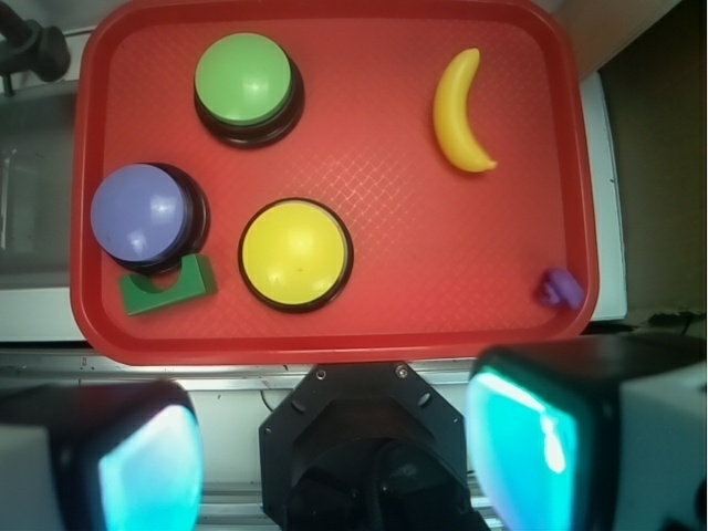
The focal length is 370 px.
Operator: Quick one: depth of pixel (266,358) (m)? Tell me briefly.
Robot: Around 0.258 m.
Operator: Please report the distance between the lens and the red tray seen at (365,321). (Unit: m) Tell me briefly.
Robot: That's 0.274 m.
